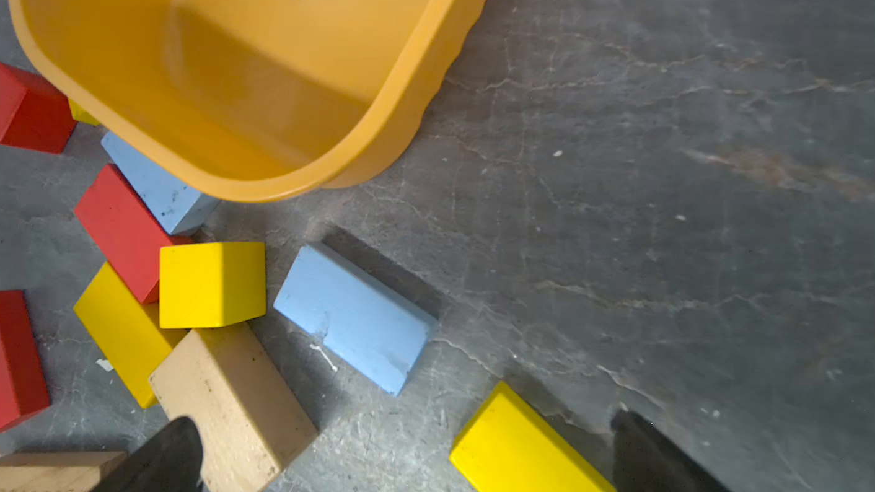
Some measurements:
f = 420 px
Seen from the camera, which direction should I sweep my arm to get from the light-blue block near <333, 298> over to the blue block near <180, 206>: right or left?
left

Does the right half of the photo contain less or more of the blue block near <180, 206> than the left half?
less

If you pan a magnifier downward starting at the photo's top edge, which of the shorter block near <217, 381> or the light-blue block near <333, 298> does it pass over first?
the light-blue block

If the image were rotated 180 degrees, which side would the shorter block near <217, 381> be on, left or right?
right

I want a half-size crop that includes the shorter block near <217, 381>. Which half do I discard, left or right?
right

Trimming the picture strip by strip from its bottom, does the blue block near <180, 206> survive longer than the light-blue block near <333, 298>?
yes

